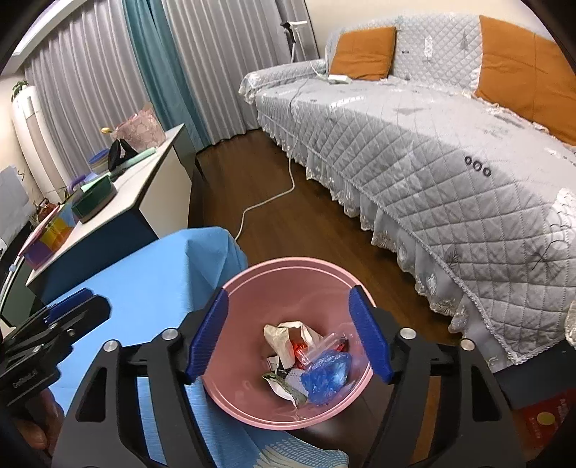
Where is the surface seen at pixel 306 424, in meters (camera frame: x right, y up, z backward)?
(0.019, -0.197, -0.168)

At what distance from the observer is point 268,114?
119.8 cm

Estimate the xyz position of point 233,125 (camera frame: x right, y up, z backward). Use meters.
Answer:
(-0.553, 1.118, -1.979)

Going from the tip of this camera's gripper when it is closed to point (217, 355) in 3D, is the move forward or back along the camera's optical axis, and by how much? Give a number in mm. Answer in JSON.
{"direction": "forward", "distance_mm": 159}

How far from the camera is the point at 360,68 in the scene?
3.028ft

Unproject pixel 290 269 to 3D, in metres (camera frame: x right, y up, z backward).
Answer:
(0.004, -0.053, -0.351)

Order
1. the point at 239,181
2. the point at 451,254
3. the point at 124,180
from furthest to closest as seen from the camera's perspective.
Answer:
the point at 239,181 > the point at 124,180 > the point at 451,254

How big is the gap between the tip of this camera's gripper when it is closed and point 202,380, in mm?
188

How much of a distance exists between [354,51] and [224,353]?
1.510 metres

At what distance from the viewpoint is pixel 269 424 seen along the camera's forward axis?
0.175 meters

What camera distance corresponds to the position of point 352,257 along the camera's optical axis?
0.670 metres

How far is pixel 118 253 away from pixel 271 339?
390mm

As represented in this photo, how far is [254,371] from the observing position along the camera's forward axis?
37.6 cm

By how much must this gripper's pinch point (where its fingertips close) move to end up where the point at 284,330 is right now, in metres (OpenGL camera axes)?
(-0.007, -0.149, -0.278)

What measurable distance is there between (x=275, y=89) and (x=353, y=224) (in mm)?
1075

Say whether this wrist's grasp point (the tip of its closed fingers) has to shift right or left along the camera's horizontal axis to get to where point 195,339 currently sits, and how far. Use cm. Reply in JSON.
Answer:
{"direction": "left", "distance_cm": 3.7}

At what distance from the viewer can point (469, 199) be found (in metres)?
0.246

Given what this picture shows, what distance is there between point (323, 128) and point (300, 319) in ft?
1.796

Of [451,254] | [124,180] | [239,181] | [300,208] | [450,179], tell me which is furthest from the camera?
[239,181]

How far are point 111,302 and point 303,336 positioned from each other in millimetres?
383

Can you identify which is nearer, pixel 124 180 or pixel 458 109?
pixel 458 109

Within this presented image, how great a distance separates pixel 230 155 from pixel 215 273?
1.434 m

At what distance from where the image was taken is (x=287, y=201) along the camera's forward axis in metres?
0.982

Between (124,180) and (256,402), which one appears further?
(124,180)

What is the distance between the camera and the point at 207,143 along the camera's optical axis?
1.974m

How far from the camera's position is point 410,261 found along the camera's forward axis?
46.9 centimetres
